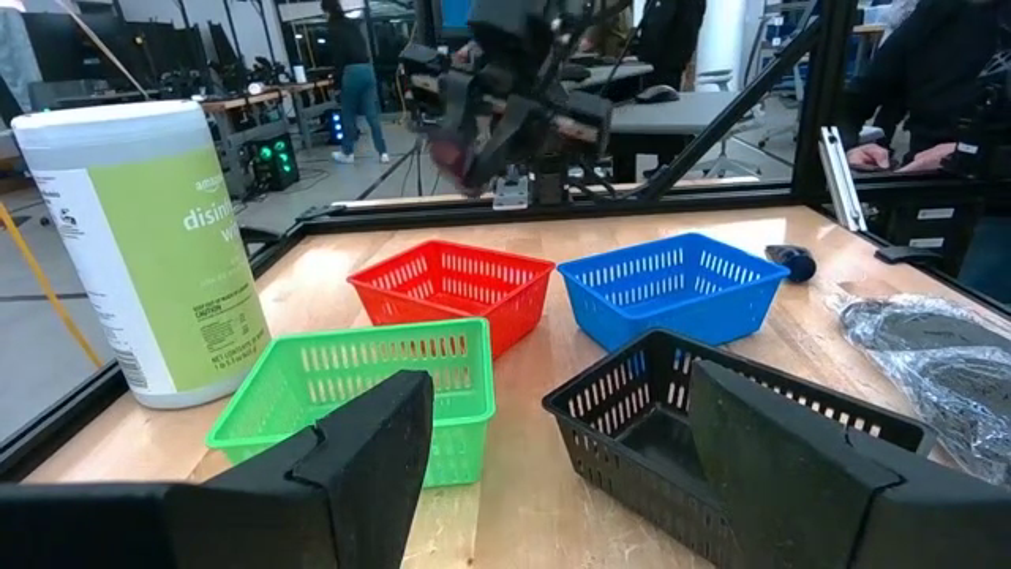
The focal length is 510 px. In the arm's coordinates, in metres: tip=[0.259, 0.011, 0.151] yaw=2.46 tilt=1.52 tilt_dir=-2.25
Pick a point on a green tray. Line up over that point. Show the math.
Green tray: pixel (318, 369)
Where the gripper would land: below the image
Error right in the image ≈ -0.164 m
Error up in the image ≈ 0.230 m
Image right, in the arm's axes = (cos(yaw), sin(yaw)) = (cos(2.46), sin(2.46)) = (-0.777, 0.630)
Image up, in the arm's axes = (-sin(yaw), cos(yaw)) = (-0.630, -0.777)
Move = error right × image right + error up × image up = -0.164 × (-0.777, 0.630) + 0.230 × (-0.630, -0.777) = (-0.017, -0.282) m
Goal = tip + move = (0.259, 0.011) + (-0.017, -0.282) = (0.242, -0.271) m
Length of the move = √((-0.017)² + (-0.282)²) = 0.283 m
Already lined up (within 0.02 m)? 0.283 ≥ 0.02, so no
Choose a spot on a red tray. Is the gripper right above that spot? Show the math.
Red tray: pixel (444, 282)
Where the gripper would land: below the image
Error right in the image ≈ -0.093 m
Error up in the image ≈ 0.414 m
Image right, in the arm's axes = (cos(yaw), sin(yaw)) = (cos(2.46), sin(2.46)) = (-0.777, 0.630)
Image up, in the arm's axes = (-sin(yaw), cos(yaw)) = (-0.630, -0.777)
Move = error right × image right + error up × image up = -0.093 × (-0.777, 0.630) + 0.414 × (-0.630, -0.777) = (-0.189, -0.380) m
Goal = tip + move = (0.259, 0.011) + (-0.189, -0.380) = (0.070, -0.369) m
Length of the move = √((-0.189)² + (-0.380)²) = 0.424 m
Lined up (within 0.02 m)? 0.424 ≥ 0.02, so no
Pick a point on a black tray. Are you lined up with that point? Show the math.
Black tray: pixel (620, 408)
Where the gripper would land: below the image
Error right in the image ≈ 0.049 m
Error up in the image ≈ 0.185 m
Image right, in the arm's axes = (cos(yaw), sin(yaw)) = (cos(2.46), sin(2.46)) = (-0.777, 0.630)
Image up, in the arm's axes = (-sin(yaw), cos(yaw)) = (-0.630, -0.777)
Move = error right × image right + error up × image up = 0.049 × (-0.777, 0.630) + 0.185 × (-0.630, -0.777) = (-0.155, -0.113) m
Goal = tip + move = (0.259, 0.011) + (-0.155, -0.113) = (0.104, -0.102) m
Length of the move = √((-0.155)² + (-0.113)²) = 0.192 m
Lined up (within 0.02 m)? 0.192 ≥ 0.02, so no
